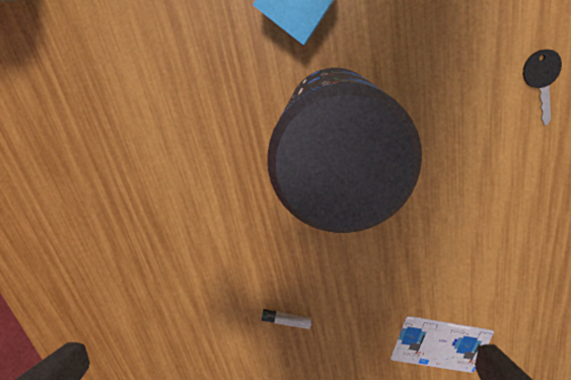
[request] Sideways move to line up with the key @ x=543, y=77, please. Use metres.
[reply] 0.162 metres to the right
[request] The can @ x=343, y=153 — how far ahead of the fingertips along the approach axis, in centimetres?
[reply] 7.0 centimetres
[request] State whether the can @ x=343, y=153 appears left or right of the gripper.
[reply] Right
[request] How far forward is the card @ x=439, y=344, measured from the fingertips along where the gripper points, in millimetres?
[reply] 197 millimetres
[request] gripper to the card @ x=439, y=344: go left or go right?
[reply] Right
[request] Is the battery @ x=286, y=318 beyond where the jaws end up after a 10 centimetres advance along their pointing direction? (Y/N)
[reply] Y
